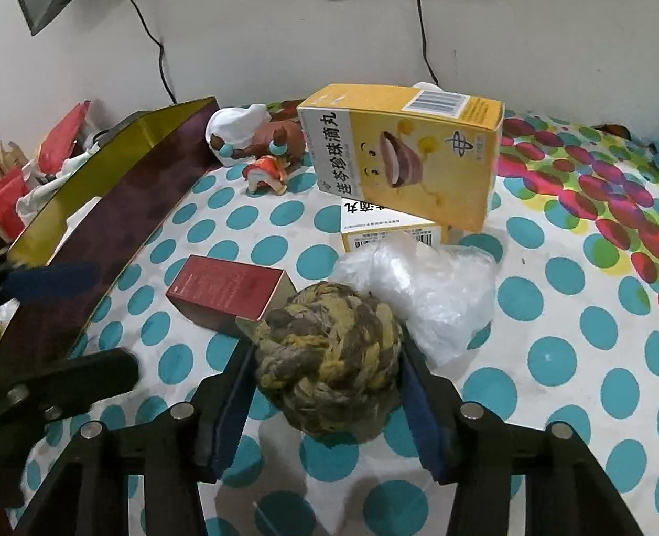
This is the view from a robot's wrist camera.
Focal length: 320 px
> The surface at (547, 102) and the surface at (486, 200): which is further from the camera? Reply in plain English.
Out of the surface at (547, 102) and the surface at (486, 200), the one further from the camera is the surface at (547, 102).
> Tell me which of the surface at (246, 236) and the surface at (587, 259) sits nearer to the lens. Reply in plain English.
Looking at the surface at (246, 236) and the surface at (587, 259), what sits nearer the lens is the surface at (587, 259).
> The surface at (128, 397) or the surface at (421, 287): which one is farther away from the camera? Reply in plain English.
Of the pair the surface at (128, 397) and the surface at (421, 287), the one farther out is the surface at (128, 397).
